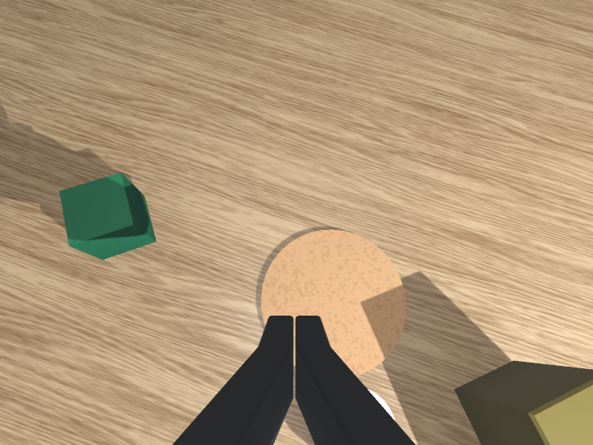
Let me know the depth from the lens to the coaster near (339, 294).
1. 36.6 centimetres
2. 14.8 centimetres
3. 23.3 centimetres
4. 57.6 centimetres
3
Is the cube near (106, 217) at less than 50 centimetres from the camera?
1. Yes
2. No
1
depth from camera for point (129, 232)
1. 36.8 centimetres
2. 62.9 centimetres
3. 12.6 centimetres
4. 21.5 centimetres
4
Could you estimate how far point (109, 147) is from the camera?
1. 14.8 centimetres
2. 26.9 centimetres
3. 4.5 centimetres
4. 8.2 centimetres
2
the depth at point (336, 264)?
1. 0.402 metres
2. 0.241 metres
2
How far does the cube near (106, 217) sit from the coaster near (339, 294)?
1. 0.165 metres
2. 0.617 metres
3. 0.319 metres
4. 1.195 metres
1
